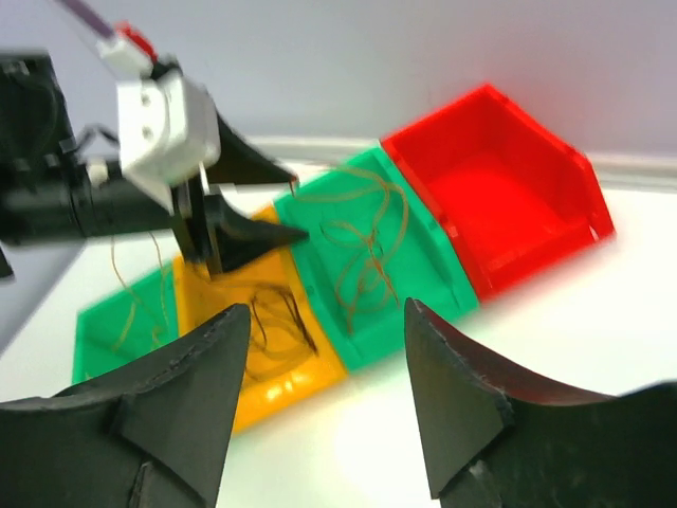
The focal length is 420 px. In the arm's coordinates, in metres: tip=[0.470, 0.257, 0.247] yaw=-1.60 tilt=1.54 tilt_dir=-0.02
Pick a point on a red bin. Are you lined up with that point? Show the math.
Red bin: at (515, 198)
Where the gripper would land if it went straight down: (440, 451)
Offset right in the image ≈ 0.108 m
Offset up in the image ≈ 0.215 m
Image right, in the arm's axes = (cos(yaw), sin(yaw)) = (cos(-1.60), sin(-1.60)) = (-0.029, -1.000)
Image up, in the arm's axes = (-sin(yaw), cos(yaw)) = (1.000, -0.029)
Move = offset right * image right + offset up * image up = 0.108 * (-0.029, -1.000) + 0.215 * (1.000, -0.029) = (0.212, -0.114) m
Target = tip + move = (0.470, 0.257) + (0.212, -0.114) = (0.682, 0.143) m
Length of the move = sqrt(0.212^2 + (-0.114)^2) = 0.241 m
Lined up (within 0.02 m)? 0.241 >= 0.02, so no
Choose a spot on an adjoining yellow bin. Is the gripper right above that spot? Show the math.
Adjoining yellow bin: at (282, 309)
Where the gripper would land if it went straight down: (440, 451)
Offset right in the image ≈ -0.138 m
Offset up in the image ≈ 0.147 m
Image right, in the arm's axes = (cos(yaw), sin(yaw)) = (cos(-1.60), sin(-1.60)) = (-0.029, -1.000)
Image up, in the arm's axes = (-sin(yaw), cos(yaw)) = (1.000, -0.029)
Move = offset right * image right + offset up * image up = -0.138 * (-0.029, -1.000) + 0.147 * (1.000, -0.029) = (0.151, 0.134) m
Target = tip + move = (0.470, 0.257) + (0.151, 0.134) = (0.621, 0.391) m
Length of the move = sqrt(0.151^2 + 0.134^2) = 0.202 m
Lined up (within 0.02 m)? 0.202 >= 0.02, so no
